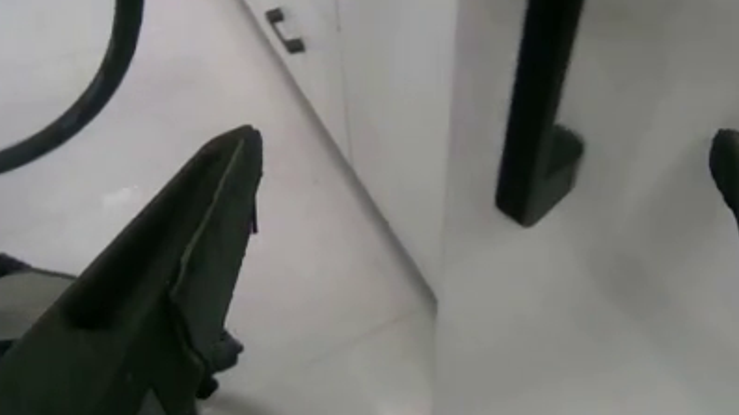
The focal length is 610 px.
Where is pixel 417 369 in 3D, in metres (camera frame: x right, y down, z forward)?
(0.062, 0.199, 0.768)

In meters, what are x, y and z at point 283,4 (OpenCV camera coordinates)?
(-0.112, -0.270, 0.809)

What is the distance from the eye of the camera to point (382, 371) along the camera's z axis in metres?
0.77

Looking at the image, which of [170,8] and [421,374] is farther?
[170,8]

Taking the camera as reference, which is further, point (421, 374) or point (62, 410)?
point (421, 374)

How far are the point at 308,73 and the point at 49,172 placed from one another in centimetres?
48.2

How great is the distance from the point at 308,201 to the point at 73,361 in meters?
0.87

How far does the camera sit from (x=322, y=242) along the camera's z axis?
90.0 centimetres

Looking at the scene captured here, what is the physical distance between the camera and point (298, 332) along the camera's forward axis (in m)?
0.81

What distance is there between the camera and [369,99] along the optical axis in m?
0.63

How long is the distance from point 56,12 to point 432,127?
111.7 centimetres

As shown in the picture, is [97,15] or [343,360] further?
[97,15]

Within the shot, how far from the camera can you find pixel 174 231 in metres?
0.10

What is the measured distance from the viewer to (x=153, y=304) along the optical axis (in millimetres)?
88

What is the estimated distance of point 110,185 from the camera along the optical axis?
1.00 m

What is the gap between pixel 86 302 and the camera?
3.40 inches

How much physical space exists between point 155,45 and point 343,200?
1.815ft
